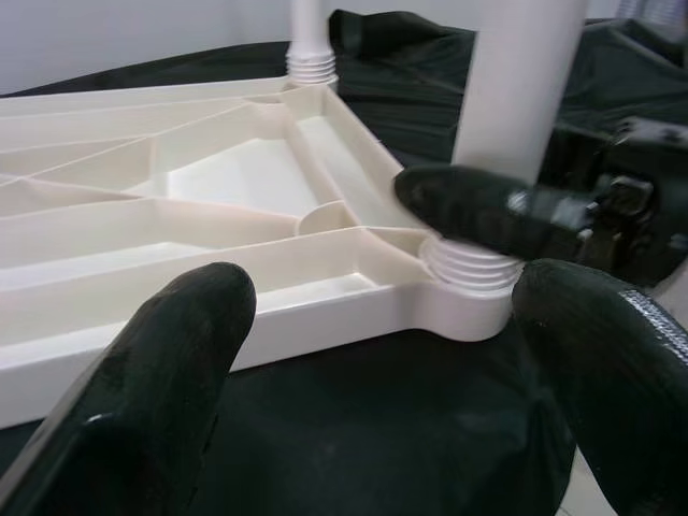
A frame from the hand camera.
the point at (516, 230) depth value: 0.151 m
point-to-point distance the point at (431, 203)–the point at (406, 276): 0.061 m
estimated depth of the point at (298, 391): 0.198 m
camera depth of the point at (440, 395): 0.195 m
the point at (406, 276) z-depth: 0.219 m
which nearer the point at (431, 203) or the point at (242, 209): the point at (431, 203)
